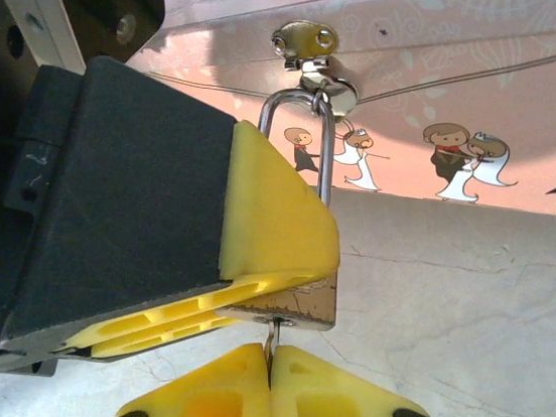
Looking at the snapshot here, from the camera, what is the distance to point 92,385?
0.236 meters

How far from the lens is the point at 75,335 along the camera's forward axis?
0.220ft

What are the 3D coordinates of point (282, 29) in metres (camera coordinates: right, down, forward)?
(0.001, -0.053, 0.119)

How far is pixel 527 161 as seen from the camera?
12.2 centimetres

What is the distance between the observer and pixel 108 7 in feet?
0.378

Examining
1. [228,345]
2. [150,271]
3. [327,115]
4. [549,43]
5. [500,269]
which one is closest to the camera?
[150,271]

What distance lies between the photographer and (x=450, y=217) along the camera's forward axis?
185mm

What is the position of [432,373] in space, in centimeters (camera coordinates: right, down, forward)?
(6.2, 6.6, 15.8)

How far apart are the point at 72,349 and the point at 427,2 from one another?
0.111 meters

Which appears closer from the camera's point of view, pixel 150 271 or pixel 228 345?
pixel 150 271

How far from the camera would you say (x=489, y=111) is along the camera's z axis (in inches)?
4.44

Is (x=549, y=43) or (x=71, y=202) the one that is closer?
(x=71, y=202)

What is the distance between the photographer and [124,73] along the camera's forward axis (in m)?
0.081

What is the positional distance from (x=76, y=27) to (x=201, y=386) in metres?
0.100

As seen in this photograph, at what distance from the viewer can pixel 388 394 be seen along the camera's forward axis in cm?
6.9

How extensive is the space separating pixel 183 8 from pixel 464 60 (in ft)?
0.323

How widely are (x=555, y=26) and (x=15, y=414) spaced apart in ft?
1.116

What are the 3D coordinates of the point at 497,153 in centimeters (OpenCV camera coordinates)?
(6.8, -1.7, 12.4)

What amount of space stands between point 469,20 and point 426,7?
0.41 inches

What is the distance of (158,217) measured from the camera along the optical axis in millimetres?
69

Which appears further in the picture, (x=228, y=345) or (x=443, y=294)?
(x=228, y=345)

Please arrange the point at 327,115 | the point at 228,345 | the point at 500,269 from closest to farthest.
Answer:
1. the point at 327,115
2. the point at 500,269
3. the point at 228,345

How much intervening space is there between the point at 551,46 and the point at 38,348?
4.83 inches
